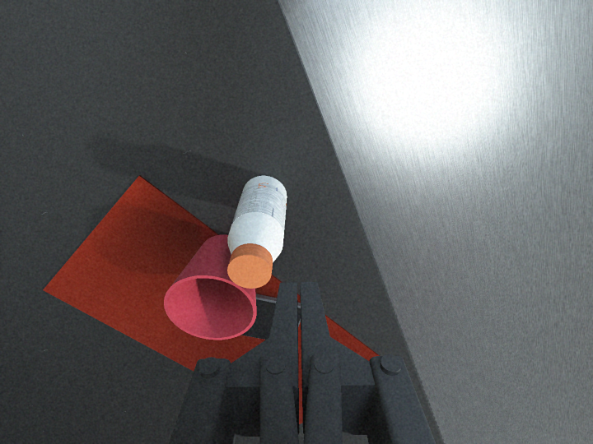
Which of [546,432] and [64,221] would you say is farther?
[546,432]

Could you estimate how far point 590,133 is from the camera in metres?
0.947

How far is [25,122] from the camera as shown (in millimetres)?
286

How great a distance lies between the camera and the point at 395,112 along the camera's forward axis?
92.3 cm

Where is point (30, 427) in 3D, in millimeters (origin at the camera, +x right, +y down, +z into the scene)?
(-450, 348, 569)

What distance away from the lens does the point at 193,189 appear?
0.318m

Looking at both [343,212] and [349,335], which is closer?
[343,212]

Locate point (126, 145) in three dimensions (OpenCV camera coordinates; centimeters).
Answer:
(-15.0, -6.7, 29.6)

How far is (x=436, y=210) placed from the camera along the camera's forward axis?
109.1cm

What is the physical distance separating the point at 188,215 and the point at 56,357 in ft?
1.060

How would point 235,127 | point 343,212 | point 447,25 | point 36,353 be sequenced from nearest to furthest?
1. point 235,127
2. point 343,212
3. point 36,353
4. point 447,25

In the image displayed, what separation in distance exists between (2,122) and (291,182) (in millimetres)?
252

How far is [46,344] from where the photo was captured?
0.447 metres

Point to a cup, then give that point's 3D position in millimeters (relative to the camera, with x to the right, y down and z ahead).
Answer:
(210,297), at (-89, 78, 346)

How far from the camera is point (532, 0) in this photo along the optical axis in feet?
2.561

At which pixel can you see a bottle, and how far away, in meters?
[257, 232], 0.239 meters

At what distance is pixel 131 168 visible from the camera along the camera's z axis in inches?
12.11

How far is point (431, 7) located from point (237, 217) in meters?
0.819

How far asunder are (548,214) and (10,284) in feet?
4.433
